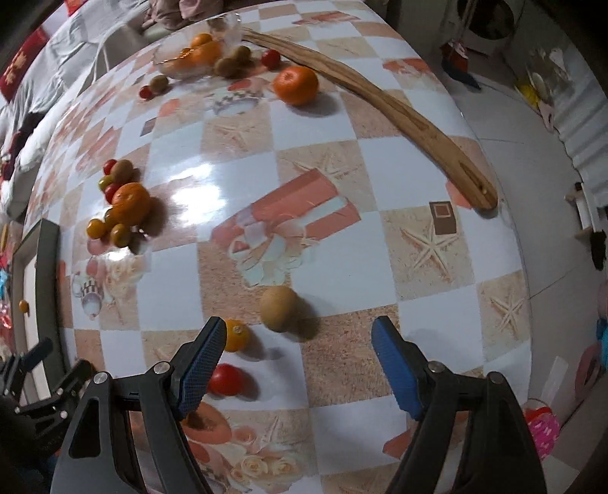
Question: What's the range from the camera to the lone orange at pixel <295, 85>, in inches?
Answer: 6.0 inches

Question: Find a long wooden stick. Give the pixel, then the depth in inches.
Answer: <380, 102>, 6.2 inches

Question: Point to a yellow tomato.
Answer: <235, 336>

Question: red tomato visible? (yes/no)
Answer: yes

